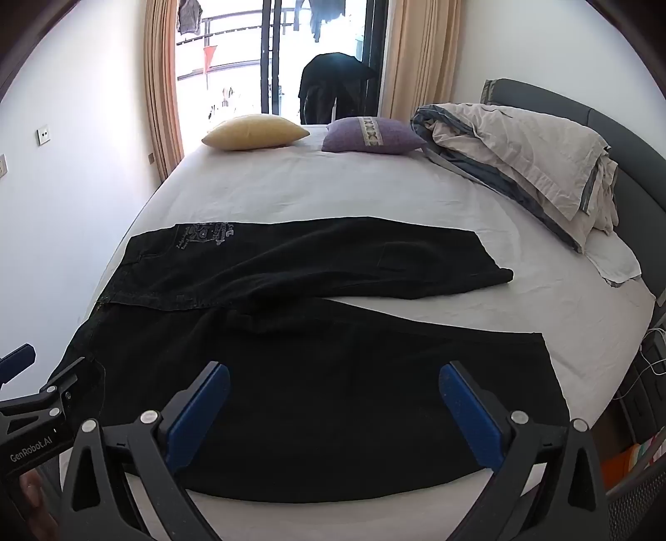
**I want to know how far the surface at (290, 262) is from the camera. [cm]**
About 43.5 cm

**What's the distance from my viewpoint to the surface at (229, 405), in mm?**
About 271 mm

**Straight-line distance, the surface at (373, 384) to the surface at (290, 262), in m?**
About 0.243 m

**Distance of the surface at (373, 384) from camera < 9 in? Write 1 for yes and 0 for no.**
0

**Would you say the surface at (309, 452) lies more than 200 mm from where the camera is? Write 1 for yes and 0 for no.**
1

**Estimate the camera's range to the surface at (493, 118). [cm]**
About 73.4 cm

